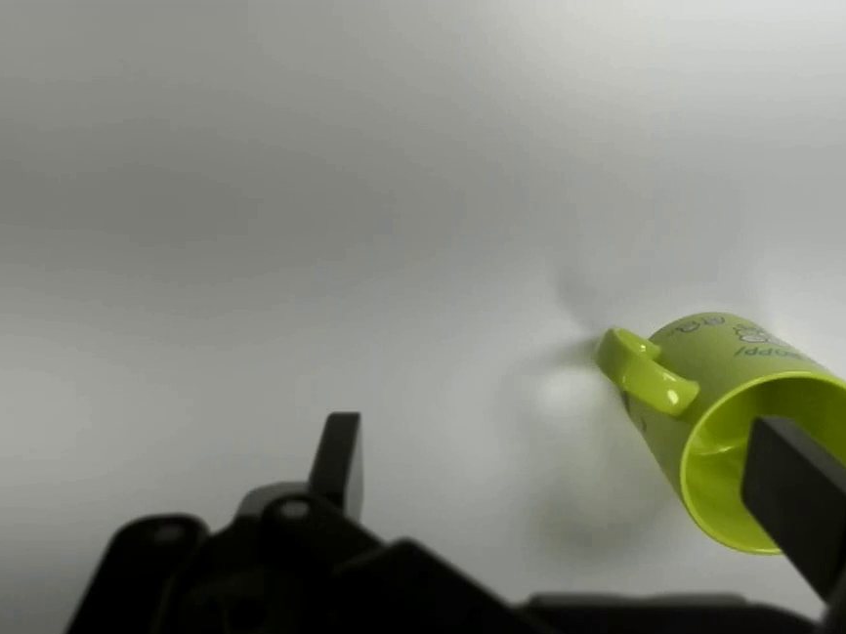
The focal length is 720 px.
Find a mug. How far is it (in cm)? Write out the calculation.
Pixel: (723, 356)
Edges: (658, 463), (819, 363)
Apparent span = √((819 - 658)² + (463 - 363)²) = 190 px
Real span ≈ 7.9 cm
Distance from the camera = focal length × real span / apparent span = 720 × 7.9 / 190 = 29.9 cm
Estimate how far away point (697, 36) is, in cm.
32.8
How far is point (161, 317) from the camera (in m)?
0.38
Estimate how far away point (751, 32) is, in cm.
32.8
